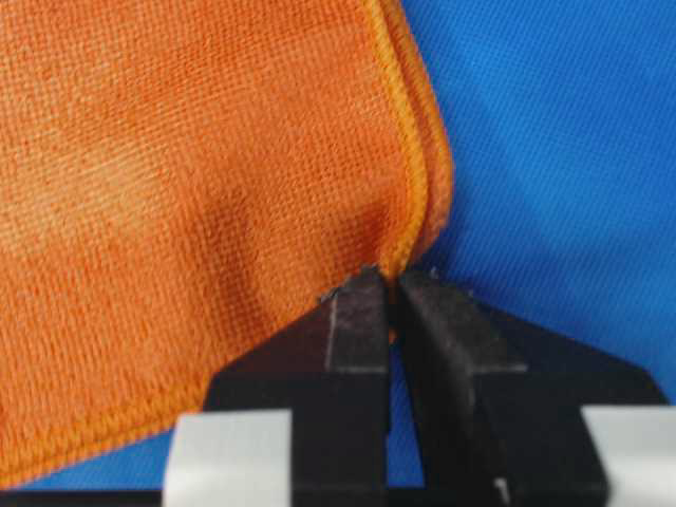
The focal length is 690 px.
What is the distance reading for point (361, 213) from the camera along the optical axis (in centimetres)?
16.3

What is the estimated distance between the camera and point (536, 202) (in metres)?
0.15

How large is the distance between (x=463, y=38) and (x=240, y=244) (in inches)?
2.76

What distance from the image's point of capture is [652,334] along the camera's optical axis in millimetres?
149

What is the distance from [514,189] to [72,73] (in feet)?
0.36

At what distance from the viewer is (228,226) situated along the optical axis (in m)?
0.16

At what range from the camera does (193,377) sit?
0.527ft

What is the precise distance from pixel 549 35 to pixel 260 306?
91 millimetres

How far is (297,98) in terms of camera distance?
170 mm

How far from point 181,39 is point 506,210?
8.5 cm

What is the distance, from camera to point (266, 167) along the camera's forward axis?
0.17 metres

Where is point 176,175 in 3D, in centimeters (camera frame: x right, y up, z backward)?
(-3.8, 2.1, -16.5)

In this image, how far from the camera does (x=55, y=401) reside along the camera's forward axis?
16.0 centimetres

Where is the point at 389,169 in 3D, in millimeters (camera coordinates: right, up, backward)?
(13, 22, -164)

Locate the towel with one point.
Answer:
(190, 180)
